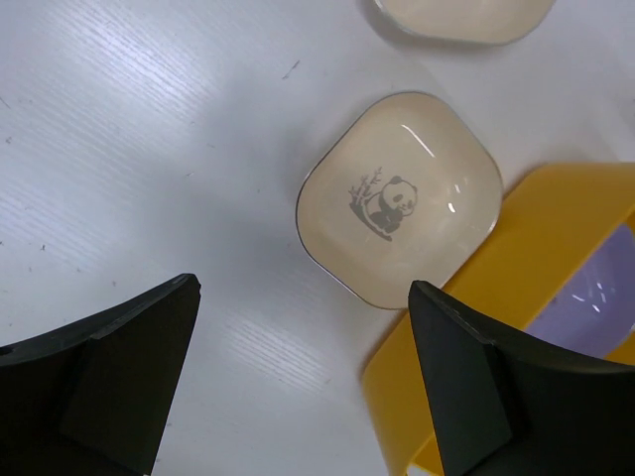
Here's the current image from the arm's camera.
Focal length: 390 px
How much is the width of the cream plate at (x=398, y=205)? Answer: About 15.1 centimeters
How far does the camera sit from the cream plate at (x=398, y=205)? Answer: About 31.6 centimeters
